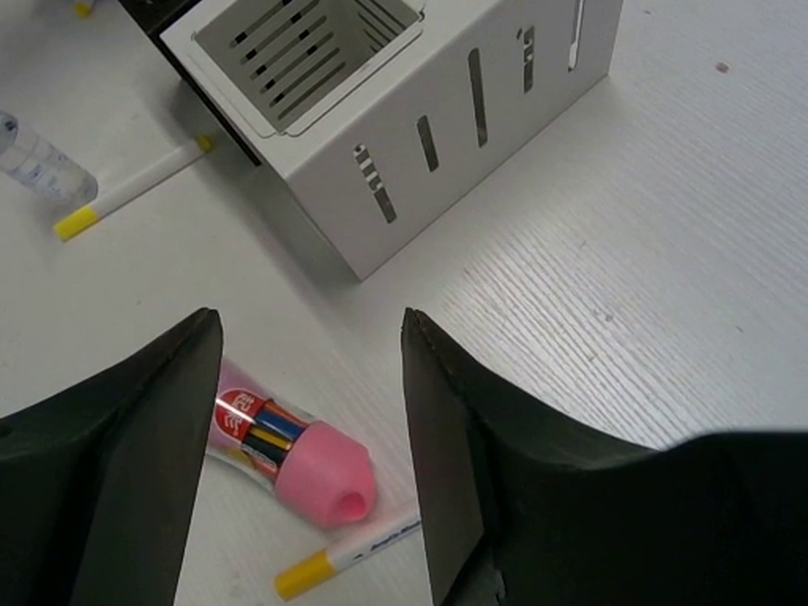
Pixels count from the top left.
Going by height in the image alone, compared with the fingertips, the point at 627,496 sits lower.
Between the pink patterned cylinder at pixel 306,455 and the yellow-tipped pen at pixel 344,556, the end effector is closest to the pink patterned cylinder.
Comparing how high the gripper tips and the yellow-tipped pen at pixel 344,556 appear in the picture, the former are higher.
